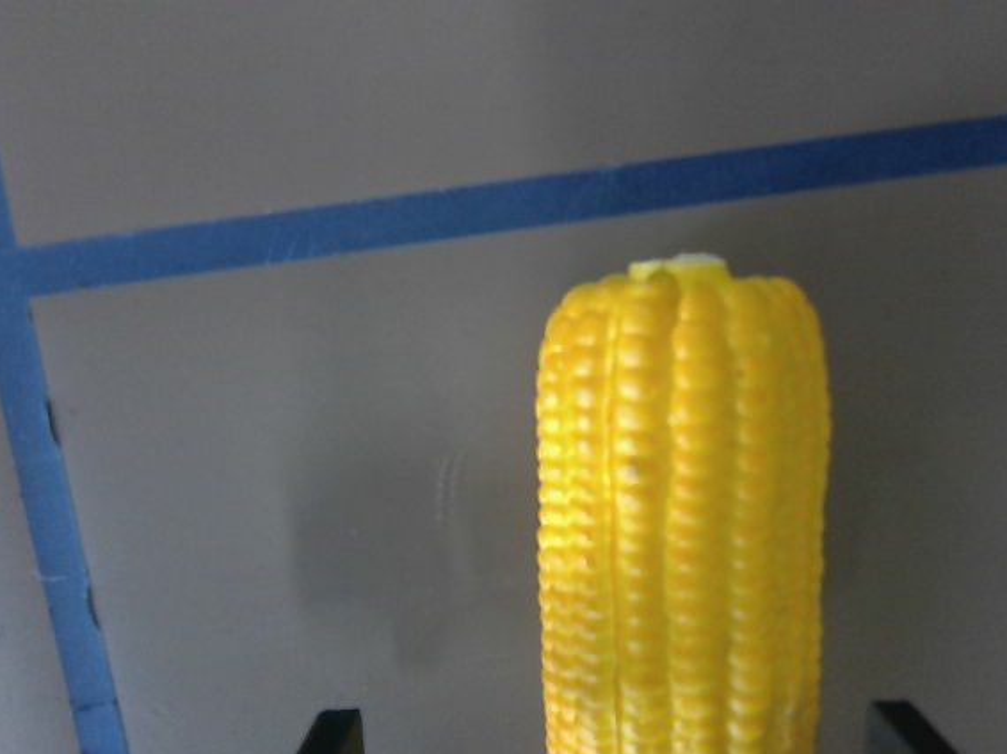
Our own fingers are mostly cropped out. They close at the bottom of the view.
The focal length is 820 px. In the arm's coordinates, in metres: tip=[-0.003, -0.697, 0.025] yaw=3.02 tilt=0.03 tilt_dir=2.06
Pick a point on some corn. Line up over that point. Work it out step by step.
Corn: pixel (684, 390)
Spot straight below the gripper: (607, 724)
Offset right in the picture ~ 0.009 m
Offset up in the picture ~ 0.069 m
Picture right, in the arm's axes = (cos(yaw), sin(yaw)) = (cos(3.02), sin(3.02)) = (-0.993, 0.121)
Picture up, in the arm's axes = (-sin(yaw), cos(yaw)) = (-0.121, -0.993)
Move = offset right * picture right + offset up * picture up = 0.009 * (-0.993, 0.121) + 0.069 * (-0.121, -0.993) = (-0.017, -0.067) m
Goal = tip + move = (-0.003, -0.697) + (-0.017, -0.067) = (-0.020, -0.764) m
Length of the move = sqrt((-0.017)**2 + (-0.067)**2) = 0.069 m
Lined up before moving (within 0.02 m)? 0.069 >= 0.02, so no
